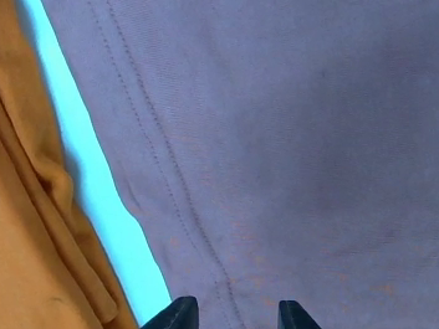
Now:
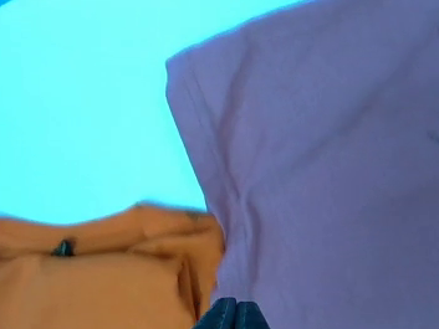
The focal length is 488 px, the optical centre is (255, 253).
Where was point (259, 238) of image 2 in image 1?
out of view
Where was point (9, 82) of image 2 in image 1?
out of view
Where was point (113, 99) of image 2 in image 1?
out of view
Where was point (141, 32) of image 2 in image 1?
out of view
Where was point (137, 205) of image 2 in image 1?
out of view
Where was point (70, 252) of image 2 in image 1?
out of view
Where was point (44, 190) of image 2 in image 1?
out of view
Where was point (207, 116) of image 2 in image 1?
out of view
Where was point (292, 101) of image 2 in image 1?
out of view
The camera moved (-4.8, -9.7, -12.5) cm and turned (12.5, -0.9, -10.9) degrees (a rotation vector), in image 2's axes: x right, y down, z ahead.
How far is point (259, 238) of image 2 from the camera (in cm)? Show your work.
In image 1: out of view, so can't triangulate
Depth by eye: about 29.5 cm
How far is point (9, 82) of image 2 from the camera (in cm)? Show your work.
In image 1: out of view, so can't triangulate
Depth by eye: about 32.8 cm
